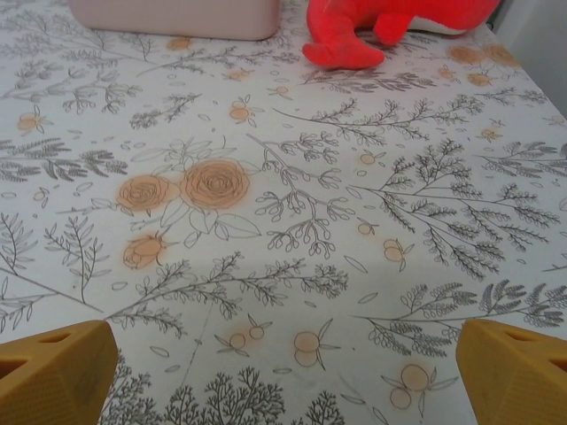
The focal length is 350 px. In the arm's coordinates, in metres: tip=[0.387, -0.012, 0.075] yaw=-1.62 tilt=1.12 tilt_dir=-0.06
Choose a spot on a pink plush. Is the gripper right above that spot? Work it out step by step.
Pink plush: pixel (333, 19)
Where the gripper would land: (280, 388)
Error right in the picture ≈ 0.038 m
Error up in the picture ≈ 0.249 m
Picture right, in the arm's axes = (cos(yaw), sin(yaw)) = (cos(-1.62), sin(-1.62)) = (-0.049, -0.999)
Picture up, in the arm's axes = (-sin(yaw), cos(yaw)) = (0.999, -0.049)
Move = error right × picture right + error up × picture up = 0.038 × (-0.049, -0.999) + 0.249 × (0.999, -0.049) = (0.247, -0.050) m
New position = tip + move = (0.387, -0.012) + (0.247, -0.050) = (0.634, -0.062) m
Distance to move = √(0.247² + (-0.050)²) = 0.252 m
Lined up (within 0.02 m)? 0.252 ≥ 0.02, so no
